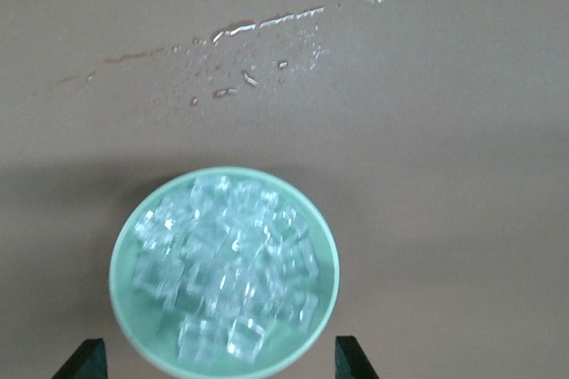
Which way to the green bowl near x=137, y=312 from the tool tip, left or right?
Left, as far as I can tell.

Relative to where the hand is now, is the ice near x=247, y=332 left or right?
Right, as far as I can tell.

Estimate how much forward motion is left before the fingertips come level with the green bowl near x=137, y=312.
Roughly 7.6 cm.

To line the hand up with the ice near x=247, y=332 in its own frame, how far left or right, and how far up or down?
You'd move 1.2 cm to the right and 3.6 cm down.

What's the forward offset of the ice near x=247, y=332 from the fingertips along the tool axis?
8.9 cm along the approach axis.

